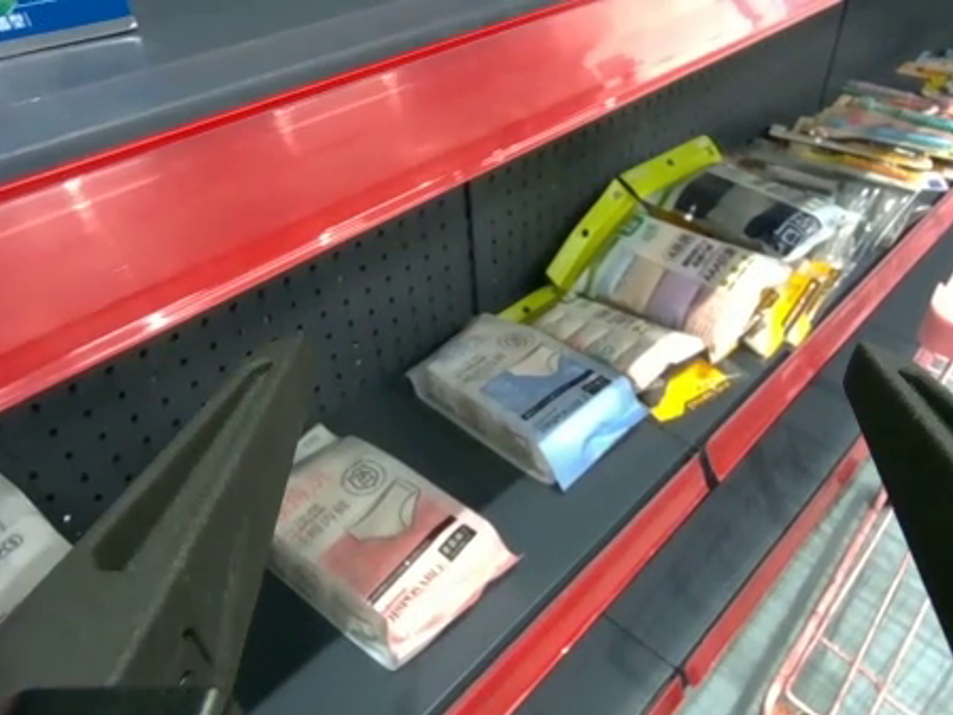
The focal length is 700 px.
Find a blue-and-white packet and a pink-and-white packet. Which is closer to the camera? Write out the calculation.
Blue-and-white packet: pixel (538, 393), depth ~ 62.1 cm
Pink-and-white packet: pixel (385, 546), depth ~ 51.2 cm
Comparison: 51.2 < 62.1
Closer: pink-and-white packet
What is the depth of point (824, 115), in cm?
108.3
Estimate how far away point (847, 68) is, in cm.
116.8
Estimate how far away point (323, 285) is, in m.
0.626
